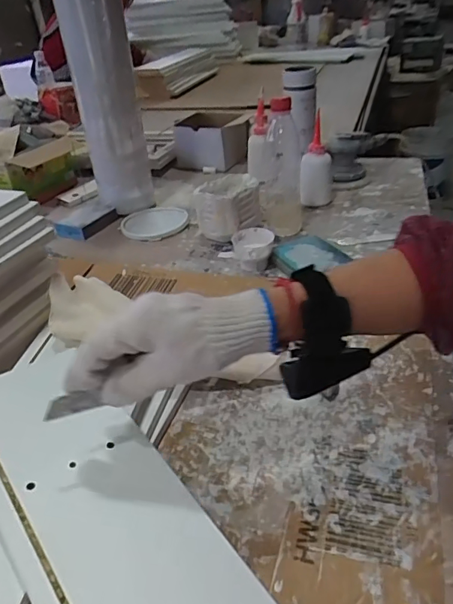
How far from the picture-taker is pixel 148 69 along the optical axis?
1857 millimetres

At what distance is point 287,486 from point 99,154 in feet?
2.25

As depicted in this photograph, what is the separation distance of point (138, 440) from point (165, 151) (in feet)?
3.09

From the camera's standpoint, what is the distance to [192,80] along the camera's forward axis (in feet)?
6.63

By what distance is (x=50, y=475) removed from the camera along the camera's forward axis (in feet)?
1.18

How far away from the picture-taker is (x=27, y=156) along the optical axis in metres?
0.96

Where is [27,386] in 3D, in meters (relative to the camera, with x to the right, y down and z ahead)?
(-0.175, 0.075, 0.424)

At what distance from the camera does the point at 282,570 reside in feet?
1.20

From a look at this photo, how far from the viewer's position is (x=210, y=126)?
3.584ft

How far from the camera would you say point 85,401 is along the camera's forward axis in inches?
13.72

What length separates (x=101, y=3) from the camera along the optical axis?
72.9cm

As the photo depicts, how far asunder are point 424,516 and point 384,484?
1.53 inches

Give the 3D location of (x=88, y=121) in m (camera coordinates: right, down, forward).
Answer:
(-0.247, -0.322, 0.861)

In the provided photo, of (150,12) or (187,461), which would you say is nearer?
(187,461)

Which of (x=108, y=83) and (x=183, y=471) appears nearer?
(x=183, y=471)

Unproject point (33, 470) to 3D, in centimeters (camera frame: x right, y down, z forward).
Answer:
(-14.5, 12.6, 36.2)

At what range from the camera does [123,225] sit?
0.90 m

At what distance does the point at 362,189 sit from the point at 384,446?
658 millimetres

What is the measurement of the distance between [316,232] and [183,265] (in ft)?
0.80

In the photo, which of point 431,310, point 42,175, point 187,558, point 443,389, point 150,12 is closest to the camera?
point 187,558

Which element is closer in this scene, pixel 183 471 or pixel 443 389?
pixel 183 471

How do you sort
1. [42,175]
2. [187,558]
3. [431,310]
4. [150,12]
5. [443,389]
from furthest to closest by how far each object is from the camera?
[150,12], [42,175], [443,389], [431,310], [187,558]

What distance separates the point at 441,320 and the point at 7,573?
13.61 inches
